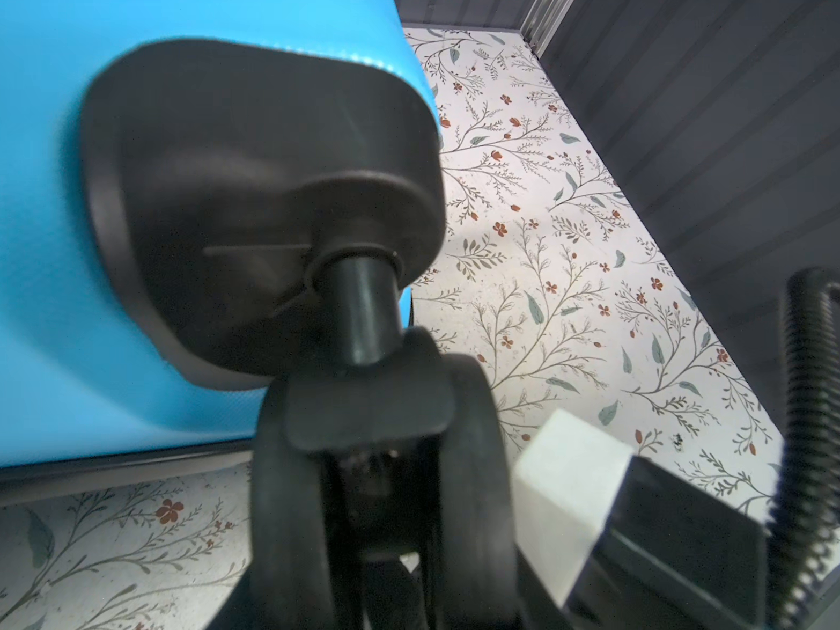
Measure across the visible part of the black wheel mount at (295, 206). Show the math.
True span ≈ 6.3 cm
Edges: (93, 226), (444, 192)
Span in pixels = √((444 - 93)² + (226 - 192)²) = 353 px
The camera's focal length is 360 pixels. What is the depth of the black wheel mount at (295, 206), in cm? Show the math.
Depth = focal length × true span / span in pixels = 360 × 6.3 / 353 = 6.4 cm
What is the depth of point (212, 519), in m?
0.233
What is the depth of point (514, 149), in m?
0.453
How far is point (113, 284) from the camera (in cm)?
6.6
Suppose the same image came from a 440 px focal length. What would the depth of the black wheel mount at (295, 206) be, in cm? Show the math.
Depth = focal length × true span / span in pixels = 440 × 6.3 / 353 = 7.9 cm
